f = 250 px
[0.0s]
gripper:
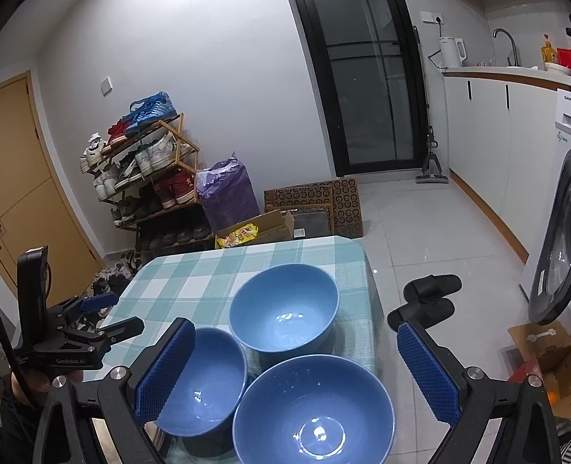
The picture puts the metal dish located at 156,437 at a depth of 23 cm.
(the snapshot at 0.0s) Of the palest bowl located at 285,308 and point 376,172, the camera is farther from point 376,172.
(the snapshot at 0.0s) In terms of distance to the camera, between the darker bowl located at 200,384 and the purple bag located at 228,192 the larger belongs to the purple bag.
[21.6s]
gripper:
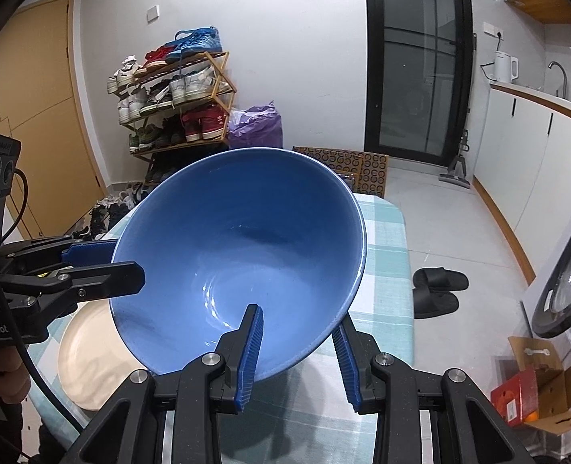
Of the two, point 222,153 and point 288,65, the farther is point 288,65.
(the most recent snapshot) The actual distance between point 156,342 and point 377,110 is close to 189 cm.
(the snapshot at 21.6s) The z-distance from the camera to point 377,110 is 156 cm.
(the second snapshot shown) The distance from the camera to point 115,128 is 151 cm.
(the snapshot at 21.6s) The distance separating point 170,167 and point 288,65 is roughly 86 cm.
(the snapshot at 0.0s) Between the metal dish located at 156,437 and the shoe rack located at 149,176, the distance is 113 cm.
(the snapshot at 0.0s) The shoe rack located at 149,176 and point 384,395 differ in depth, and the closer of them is point 384,395.
